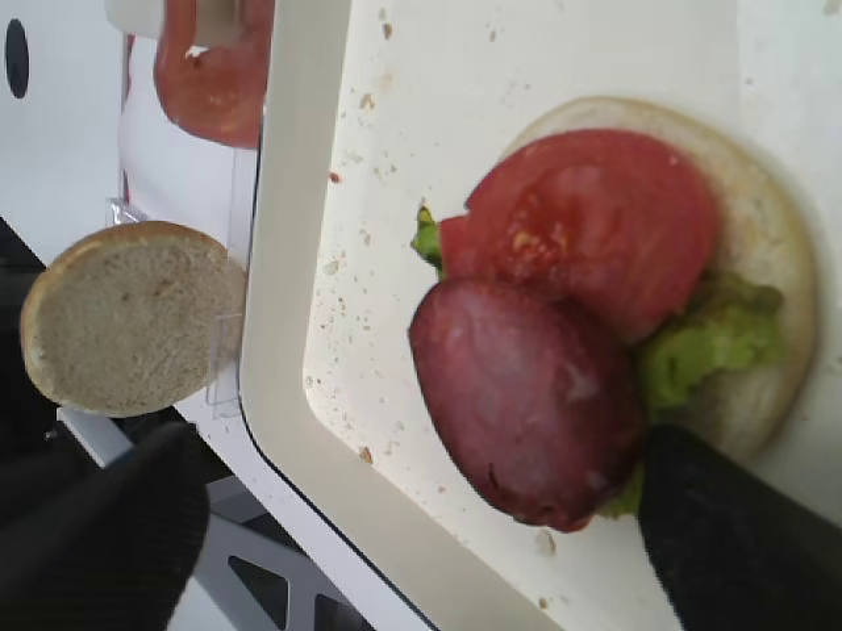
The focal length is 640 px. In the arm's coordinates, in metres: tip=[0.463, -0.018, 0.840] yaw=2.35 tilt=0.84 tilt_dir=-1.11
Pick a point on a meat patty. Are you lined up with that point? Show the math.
Meat patty: at (526, 402)
Where the gripper would land, going straight down: (505, 440)
Error right in the picture ≈ 0.006 m
Error up in the picture ≈ 0.010 m
Picture right, in the arm's axes = (cos(yaw), sin(yaw)) = (cos(2.35), sin(2.35)) = (-0.703, 0.711)
Picture up, in the arm's axes = (-sin(yaw), cos(yaw)) = (-0.711, -0.703)
Move = error right · picture right + error up · picture up = 0.006 · (-0.703, 0.711) + 0.010 · (-0.711, -0.703) = (-0.011, -0.003) m
Goal = tip + move = (0.463, -0.018) + (-0.011, -0.003) = (0.452, -0.021) m
Length of the move = √((-0.011)² + (-0.003)²) = 0.011 m
Lined up (within 0.02 m)? 0.011 < 0.02, so yes
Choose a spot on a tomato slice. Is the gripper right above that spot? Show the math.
Tomato slice: at (592, 222)
Where the gripper would land, going straight down: (505, 440)
Error right in the picture ≈ 0.012 m
Error up in the picture ≈ 0.046 m
Picture right, in the arm's axes = (cos(yaw), sin(yaw)) = (cos(2.35), sin(2.35)) = (-0.703, 0.711)
Picture up, in the arm's axes = (-sin(yaw), cos(yaw)) = (-0.711, -0.703)
Move = error right · picture right + error up · picture up = 0.012 · (-0.703, 0.711) + 0.046 · (-0.711, -0.703) = (-0.041, -0.024) m
Goal = tip + move = (0.463, -0.018) + (-0.041, -0.024) = (0.422, -0.042) m
Length of the move = √((-0.041)² + (-0.024)²) = 0.048 m
Lined up (within 0.02 m)? 0.048 ≥ 0.02, so no
